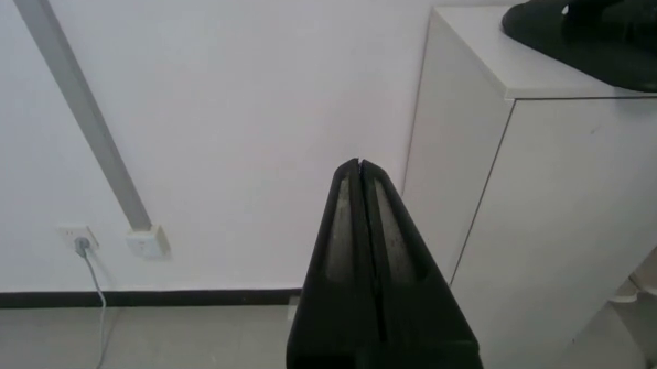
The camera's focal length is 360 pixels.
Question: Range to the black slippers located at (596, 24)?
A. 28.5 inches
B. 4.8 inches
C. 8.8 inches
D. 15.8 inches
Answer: D.

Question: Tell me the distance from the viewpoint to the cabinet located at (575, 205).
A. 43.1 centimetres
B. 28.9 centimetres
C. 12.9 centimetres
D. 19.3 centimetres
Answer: A.

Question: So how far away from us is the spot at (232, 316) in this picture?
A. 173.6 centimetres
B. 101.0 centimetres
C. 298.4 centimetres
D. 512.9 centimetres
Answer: B.

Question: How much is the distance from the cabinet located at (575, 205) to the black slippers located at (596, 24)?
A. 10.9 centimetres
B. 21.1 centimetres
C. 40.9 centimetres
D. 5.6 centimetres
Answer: B.

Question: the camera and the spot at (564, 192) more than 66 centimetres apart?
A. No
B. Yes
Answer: A.

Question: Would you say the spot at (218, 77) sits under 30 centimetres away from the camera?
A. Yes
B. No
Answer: B.

